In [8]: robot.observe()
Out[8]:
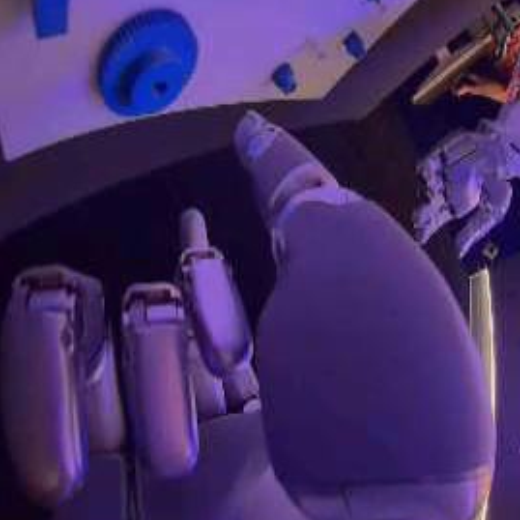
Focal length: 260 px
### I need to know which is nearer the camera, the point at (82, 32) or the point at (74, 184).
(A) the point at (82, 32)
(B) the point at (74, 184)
A

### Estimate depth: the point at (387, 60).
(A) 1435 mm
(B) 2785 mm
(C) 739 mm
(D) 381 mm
D

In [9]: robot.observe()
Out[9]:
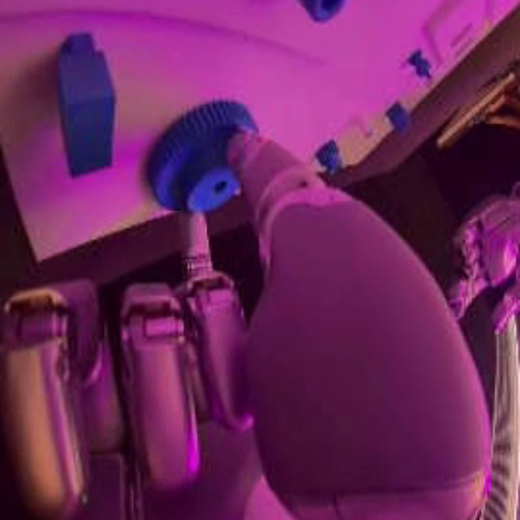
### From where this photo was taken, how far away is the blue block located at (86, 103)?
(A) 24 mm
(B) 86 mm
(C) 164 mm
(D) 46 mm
D

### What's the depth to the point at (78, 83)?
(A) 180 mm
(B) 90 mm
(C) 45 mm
C

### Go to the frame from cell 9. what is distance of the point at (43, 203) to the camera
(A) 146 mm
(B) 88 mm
B

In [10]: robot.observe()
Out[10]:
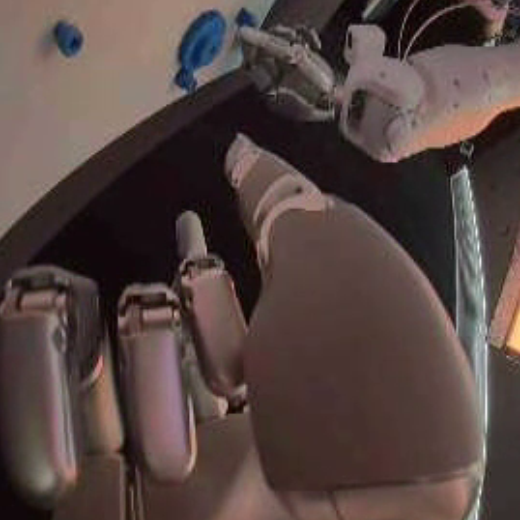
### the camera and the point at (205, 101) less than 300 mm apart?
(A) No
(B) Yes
A

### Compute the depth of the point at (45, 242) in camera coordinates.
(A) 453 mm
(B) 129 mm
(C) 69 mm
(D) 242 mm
D

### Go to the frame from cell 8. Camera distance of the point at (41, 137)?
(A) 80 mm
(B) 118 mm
B

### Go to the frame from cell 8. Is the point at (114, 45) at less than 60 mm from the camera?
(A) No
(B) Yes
A

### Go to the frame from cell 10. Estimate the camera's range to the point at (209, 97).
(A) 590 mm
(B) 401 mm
B

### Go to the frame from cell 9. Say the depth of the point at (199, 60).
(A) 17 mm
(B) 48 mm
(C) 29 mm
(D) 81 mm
D

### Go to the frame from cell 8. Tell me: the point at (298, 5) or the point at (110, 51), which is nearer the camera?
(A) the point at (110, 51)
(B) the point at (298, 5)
A

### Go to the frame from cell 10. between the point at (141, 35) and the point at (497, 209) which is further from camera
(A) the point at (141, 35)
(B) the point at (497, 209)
B

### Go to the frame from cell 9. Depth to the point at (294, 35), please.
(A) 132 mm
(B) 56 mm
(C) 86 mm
C

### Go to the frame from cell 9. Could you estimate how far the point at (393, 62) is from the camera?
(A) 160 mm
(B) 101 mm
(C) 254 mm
A

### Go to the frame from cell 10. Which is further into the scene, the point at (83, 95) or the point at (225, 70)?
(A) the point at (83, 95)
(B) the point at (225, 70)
B

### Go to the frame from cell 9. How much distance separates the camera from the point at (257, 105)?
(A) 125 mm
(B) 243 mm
A

